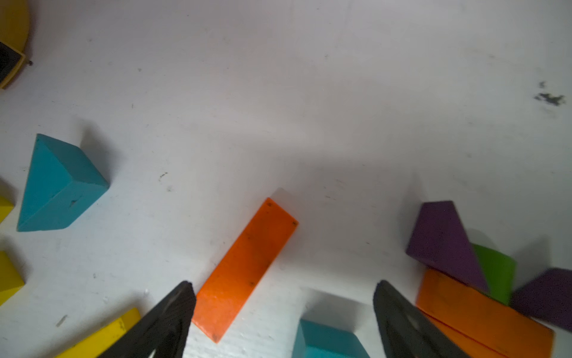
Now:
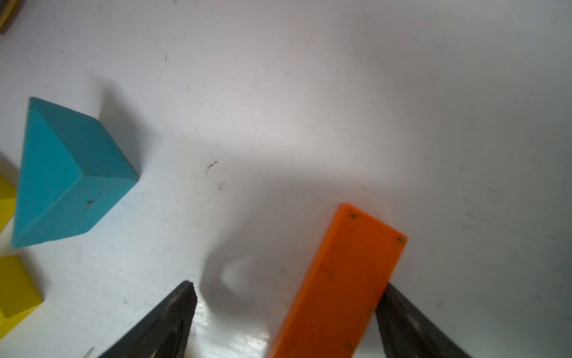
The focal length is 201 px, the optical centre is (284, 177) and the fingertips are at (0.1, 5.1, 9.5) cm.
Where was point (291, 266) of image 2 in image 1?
[218, 237]
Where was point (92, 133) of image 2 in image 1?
[76, 156]
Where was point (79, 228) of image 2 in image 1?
[63, 222]
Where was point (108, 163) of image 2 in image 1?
[88, 175]
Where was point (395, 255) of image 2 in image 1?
[290, 232]
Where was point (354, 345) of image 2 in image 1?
[255, 283]
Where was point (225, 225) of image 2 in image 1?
[173, 215]
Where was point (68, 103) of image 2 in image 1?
[59, 137]
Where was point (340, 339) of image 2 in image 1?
[247, 279]
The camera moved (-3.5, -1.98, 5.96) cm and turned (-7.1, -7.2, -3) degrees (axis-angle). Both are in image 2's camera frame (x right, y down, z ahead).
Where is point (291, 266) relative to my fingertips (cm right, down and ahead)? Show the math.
In image 1: (218, 237)
Lens distortion: small
With the camera's turn undone = (218, 237) rotated by (7.1, 7.2, 3) degrees = (244, 207)
Shift in y = 207 − 266 = -59 px
Pixels from centre = 207 − 177 = 30 px
Depth = (focal length × move down − pixels from centre × move ahead) ÷ shift = (201 × (-1.98) − 30 × 5.96) ÷ (-59) = (-397.98 − 178.8) ÷ (-59) = -576.78 ÷ (-59) = 9.8 cm
Right of the camera ≈ 0.3 cm
Down from the camera ≈ 4.0 cm
Offset = (right, down, depth) − fingertips = (0.3, 4.0, 9.8) − (0.1, 5.1, 9.5) = (0.2, -1.1, 0.3) cm
If I closed now, would that point be between the fingertips? maybe
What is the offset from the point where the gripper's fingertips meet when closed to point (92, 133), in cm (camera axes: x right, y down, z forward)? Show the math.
In image 1: (76, 156)
Lens distortion: small
With the camera's turn undone = (76, 156) rotated by (7.1, 7.2, 3) degrees = (121, 125)
Shift in x = 121 − 92 = 29 px
Pixels from centre = 121 − 284 = -163 px
Depth = (focal length × move right − pixels from centre × move ahead) ÷ shift = (201 × (-3.5) − (-163) × 5.96) ÷ 29 = (-703.5 − (-971.48)) ÷ 29 = 267.98 ÷ 29 = 9.2 cm
Right of the camera = (x − centre x) × depth ÷ focal length = (92 − 284) × 9.2 ÷ 201 = -8.8 cm
Down from the camera = (y − centre y) × depth ÷ focal length = (133 − 177) × 9.2 ÷ 201 = -2.0 cm
Offset = (right, down, depth) − fingertips = (-8.8, -2.0, 9.2) − (0.1, 5.1, 9.5) = (-8.9, -7.1, -0.3) cm
If I closed now, would that point be between the fingertips? no
